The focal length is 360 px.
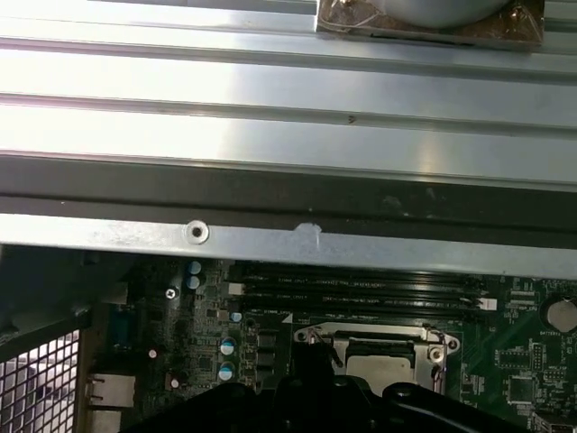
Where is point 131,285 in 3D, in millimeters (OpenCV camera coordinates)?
(-89, 37, 204)

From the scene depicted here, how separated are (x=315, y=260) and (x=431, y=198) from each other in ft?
0.09

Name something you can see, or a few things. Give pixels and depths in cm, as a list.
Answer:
- socket (375, 347): 21.5 cm

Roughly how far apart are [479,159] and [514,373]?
0.14 meters

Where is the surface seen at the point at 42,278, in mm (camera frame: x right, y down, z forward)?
(-77, 18, 113)

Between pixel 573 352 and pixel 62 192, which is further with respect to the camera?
pixel 573 352

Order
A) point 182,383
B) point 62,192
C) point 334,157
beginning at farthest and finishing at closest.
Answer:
point 334,157
point 182,383
point 62,192

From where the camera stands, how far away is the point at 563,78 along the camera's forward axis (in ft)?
0.85

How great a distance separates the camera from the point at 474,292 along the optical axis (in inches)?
8.37

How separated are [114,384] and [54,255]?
109mm

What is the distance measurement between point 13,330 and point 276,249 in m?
0.10

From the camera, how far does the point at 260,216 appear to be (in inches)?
2.92

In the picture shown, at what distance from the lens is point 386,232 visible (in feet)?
0.24

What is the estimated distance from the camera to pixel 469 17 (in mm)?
241

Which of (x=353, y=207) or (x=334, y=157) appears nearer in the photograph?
(x=353, y=207)

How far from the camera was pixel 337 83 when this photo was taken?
254 millimetres

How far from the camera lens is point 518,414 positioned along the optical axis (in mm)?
220

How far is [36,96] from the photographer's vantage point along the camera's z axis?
247 mm
